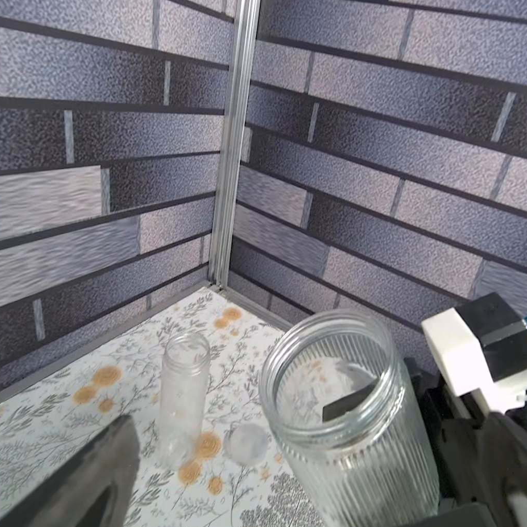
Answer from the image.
Relative to where the gripper currently aims, the tall slim jar at pixel <349, 481> lies two centimetres right and eight centimetres down.
